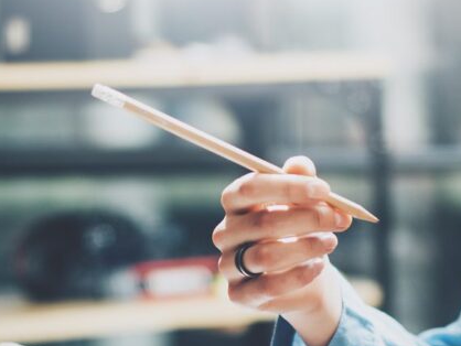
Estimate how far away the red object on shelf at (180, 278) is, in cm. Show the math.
Opposite edges: (136, 281), (217, 274)
Physical span ≈ 15.5 cm
Apparent span = √((217 − 136)² + (281 − 274)²) = 81 px
Focal length ≈ 980 px
Distance = focal length × physical span / apparent span = 980 × 15.5 / 81 = 187.5 cm
